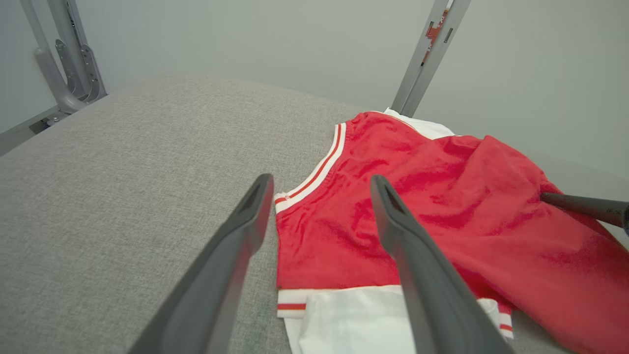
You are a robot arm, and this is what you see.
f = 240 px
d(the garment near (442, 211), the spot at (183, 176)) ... 9.6 inches
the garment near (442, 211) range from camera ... 8.7 inches
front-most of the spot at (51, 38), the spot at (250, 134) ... The spot at (250, 134)
